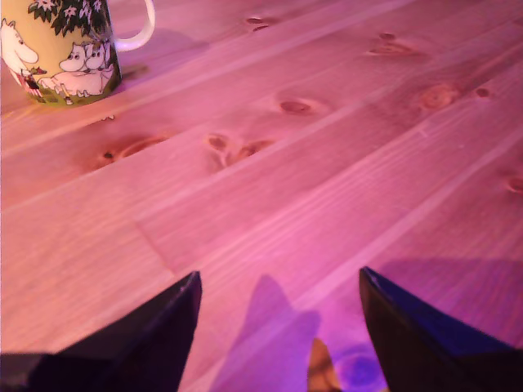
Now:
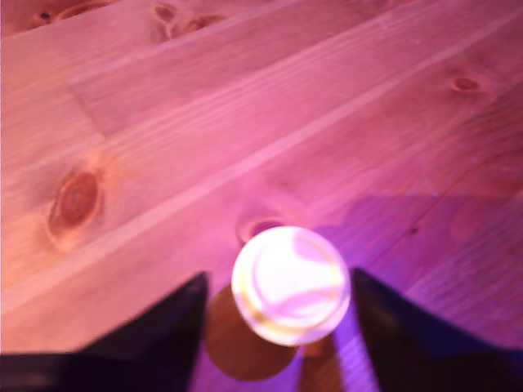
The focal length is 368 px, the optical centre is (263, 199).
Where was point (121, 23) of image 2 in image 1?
[179, 156]
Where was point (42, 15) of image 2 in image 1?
[105, 155]
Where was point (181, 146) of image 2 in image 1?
[250, 277]
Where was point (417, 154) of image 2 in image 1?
[495, 265]
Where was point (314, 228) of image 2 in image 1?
hidden
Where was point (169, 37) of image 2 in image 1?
[224, 166]
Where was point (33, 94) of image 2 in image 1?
[102, 234]
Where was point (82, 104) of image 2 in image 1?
[149, 241]
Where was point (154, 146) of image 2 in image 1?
[223, 279]
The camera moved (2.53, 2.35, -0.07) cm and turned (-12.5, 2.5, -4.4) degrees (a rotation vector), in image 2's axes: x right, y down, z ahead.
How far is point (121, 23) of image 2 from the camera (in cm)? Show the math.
In image 1: (179, 156)
Lens distortion: small
Corrected for the turn = (179, 156) rotated by (12.5, -2.5, 4.4) degrees = (164, 63)
Parallax in x = 164 - 121 = 43 px
Pixels from centre = 164 - 263 = -99 px
Depth = (focal length * move right - pixels from centre * move ahead) / parallax = (368 * 2.53 - (-99) * (-0.07)) / 43 = (931.04 - 6.93) / 43 = 924.11 / 43 = 21.5 cm
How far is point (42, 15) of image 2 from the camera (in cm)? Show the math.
In image 1: (105, 155)
Lens distortion: small
Corrected for the turn = (105, 155) rotated by (12.5, -2.5, 4.4) degrees = (83, 54)
Parallax in x = 83 - 42 = 41 px
Pixels from centre = 83 - 263 = -180 px
Depth = (focal length * move right - pixels from centre * move ahead) / parallax = (368 * 2.53 - (-180) * (-0.07)) / 41 = (931.04 - 12.6) / 41 = 918.44 / 41 = 22.4 cm
